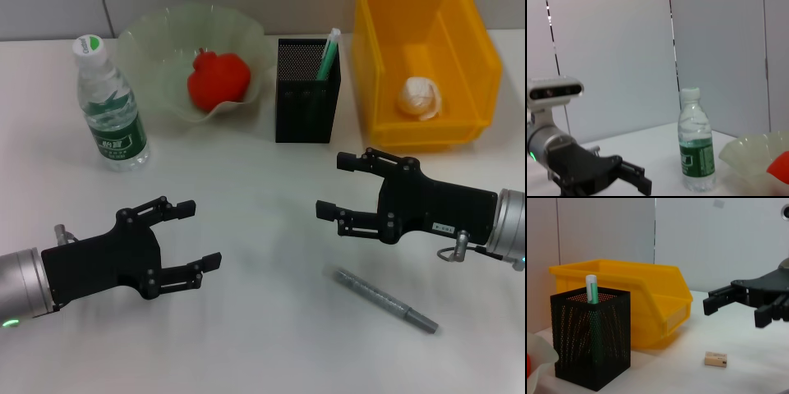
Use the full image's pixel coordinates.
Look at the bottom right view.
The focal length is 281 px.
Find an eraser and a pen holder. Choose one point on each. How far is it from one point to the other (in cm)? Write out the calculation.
Eraser: pixel (716, 359), depth ~ 40.9 cm
Pen holder: pixel (592, 343), depth ~ 33.3 cm
Offset across the image ~ 16.3 cm
Depth offset = 40.9 - 33.3 = 7.6 cm
Total distance = sqrt(offset across the image**2 + depth offset**2) = sqrt(16.3**2 + 7.6**2) = 18.0 cm
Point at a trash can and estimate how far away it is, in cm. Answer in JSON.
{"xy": [652, 302], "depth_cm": 42.2}
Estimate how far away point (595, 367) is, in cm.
33.7
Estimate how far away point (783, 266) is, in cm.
36.9
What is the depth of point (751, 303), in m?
0.307
